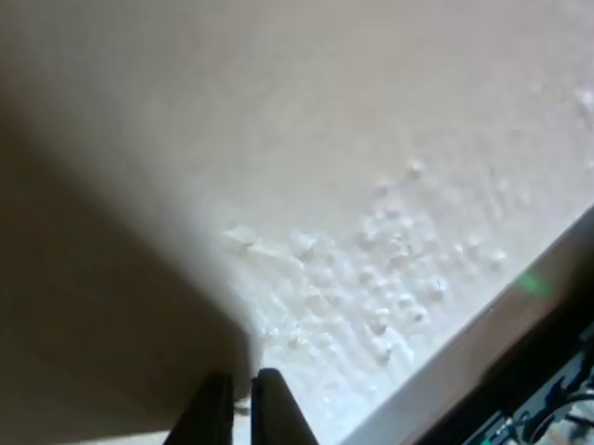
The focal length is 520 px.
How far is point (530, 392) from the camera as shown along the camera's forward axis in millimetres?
397

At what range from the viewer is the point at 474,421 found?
1.295 ft

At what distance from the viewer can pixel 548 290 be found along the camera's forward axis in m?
0.395

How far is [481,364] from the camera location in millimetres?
391

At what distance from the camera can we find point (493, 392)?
40.2 centimetres

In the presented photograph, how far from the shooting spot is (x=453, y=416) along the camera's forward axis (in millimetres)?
399

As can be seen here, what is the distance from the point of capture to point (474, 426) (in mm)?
393

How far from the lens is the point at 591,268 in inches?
16.43

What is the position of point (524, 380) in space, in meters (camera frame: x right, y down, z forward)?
(0.165, 0.116, 0.403)

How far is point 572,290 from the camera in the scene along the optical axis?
41.6cm
